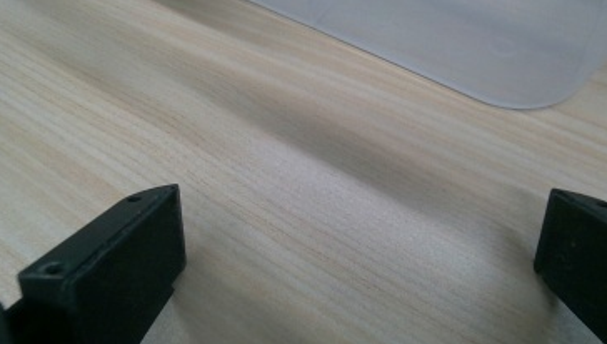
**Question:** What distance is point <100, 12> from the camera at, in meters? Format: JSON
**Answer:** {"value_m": 0.146}

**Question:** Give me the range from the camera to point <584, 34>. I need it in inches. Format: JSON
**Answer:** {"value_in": 5.1}

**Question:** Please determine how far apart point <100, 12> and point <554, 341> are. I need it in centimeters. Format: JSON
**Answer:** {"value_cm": 18.3}

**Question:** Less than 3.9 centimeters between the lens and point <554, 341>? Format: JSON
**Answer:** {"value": false}

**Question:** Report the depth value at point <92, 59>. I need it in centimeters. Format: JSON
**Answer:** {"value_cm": 13.5}

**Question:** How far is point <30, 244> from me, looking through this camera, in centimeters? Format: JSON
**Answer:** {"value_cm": 10.5}

